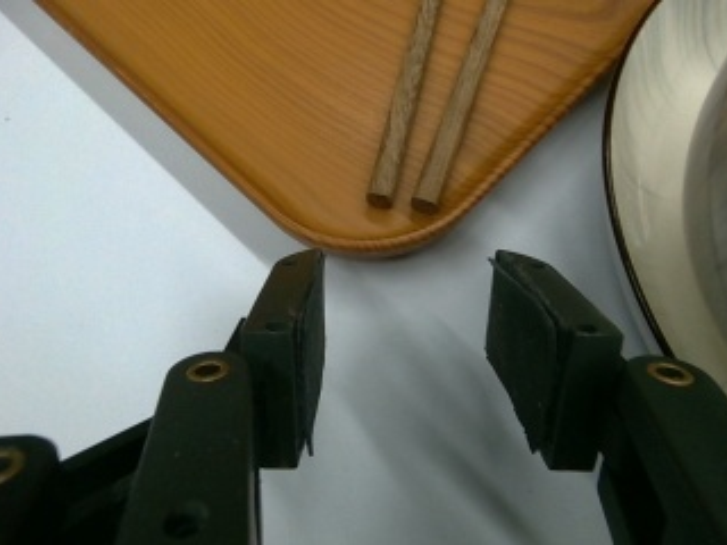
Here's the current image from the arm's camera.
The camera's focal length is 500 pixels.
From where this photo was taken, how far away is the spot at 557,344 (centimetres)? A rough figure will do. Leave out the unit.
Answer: 7
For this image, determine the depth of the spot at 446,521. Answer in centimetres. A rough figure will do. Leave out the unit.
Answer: 11
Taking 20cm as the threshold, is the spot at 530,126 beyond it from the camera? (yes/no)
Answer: No
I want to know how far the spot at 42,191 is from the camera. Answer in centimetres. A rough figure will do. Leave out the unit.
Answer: 14
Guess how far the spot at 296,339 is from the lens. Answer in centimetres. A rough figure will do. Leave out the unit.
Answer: 7
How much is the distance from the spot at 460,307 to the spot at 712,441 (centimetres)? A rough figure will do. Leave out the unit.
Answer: 7
